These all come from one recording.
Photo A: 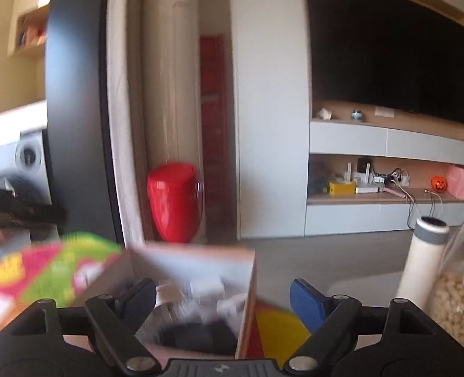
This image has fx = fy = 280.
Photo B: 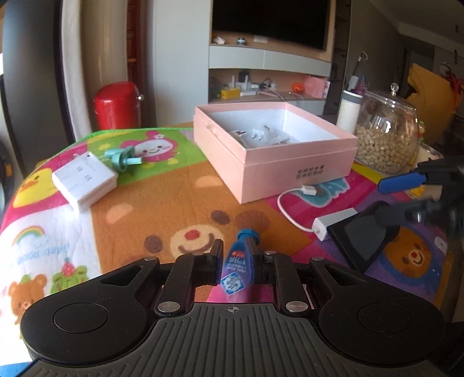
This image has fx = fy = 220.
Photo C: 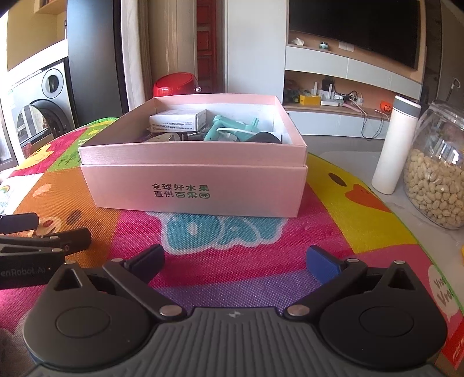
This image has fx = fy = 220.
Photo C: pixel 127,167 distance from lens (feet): 0.5
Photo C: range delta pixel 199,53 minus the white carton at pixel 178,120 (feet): 3.9
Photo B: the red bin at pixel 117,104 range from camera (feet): 3.0
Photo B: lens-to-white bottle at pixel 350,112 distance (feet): 1.8
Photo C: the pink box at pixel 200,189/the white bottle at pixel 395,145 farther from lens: white bottle
